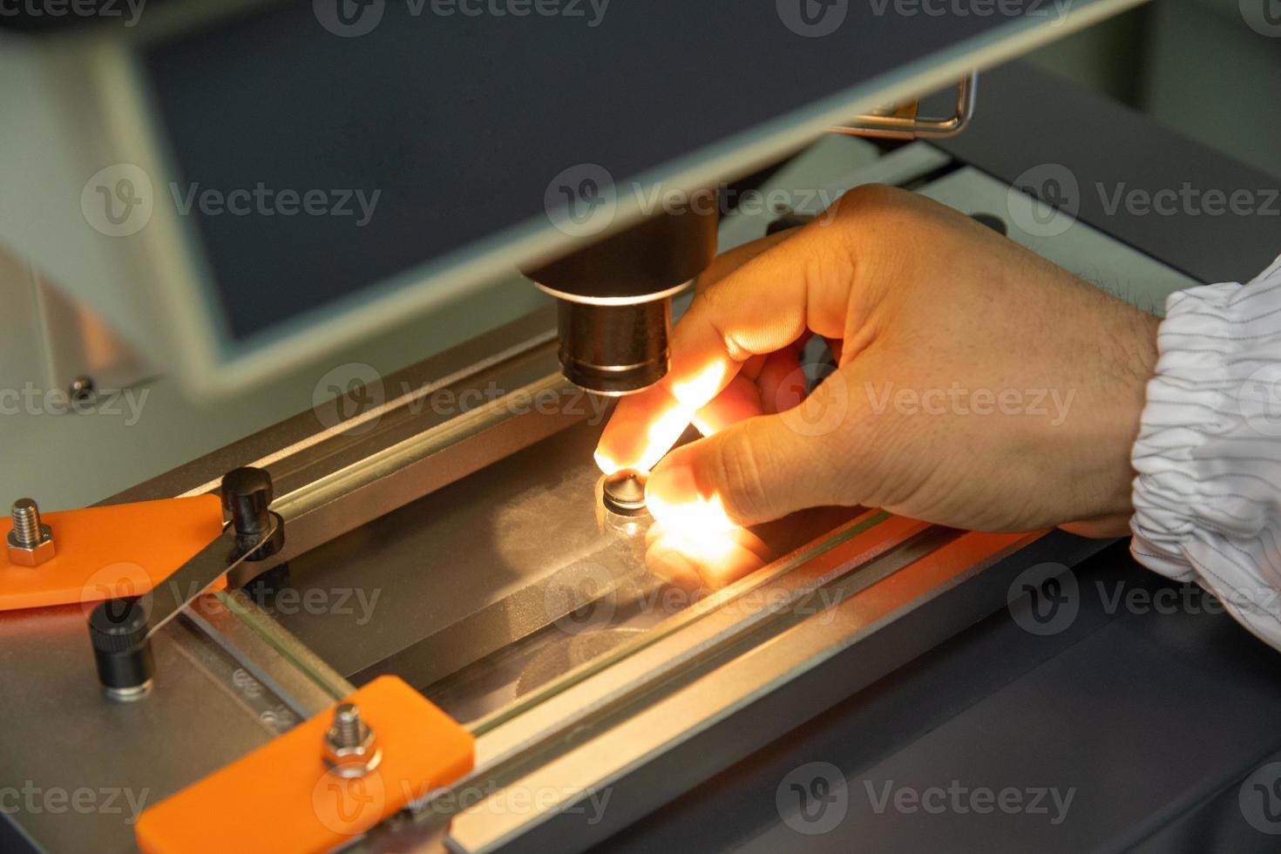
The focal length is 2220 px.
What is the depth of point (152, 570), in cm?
68.2
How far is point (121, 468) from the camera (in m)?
0.796
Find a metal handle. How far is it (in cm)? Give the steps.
Position in the image: (912, 122)
Opposite edges: (829, 131), (973, 104)
Size in pixels = √((973 − 829)² + (131 − 104)²) = 147 px
True size ≈ 5.0 cm
Distance = focal length × true size ÷ size in pixels = 2220 × 5.0 ÷ 147 = 75.5 cm
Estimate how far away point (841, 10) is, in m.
0.543
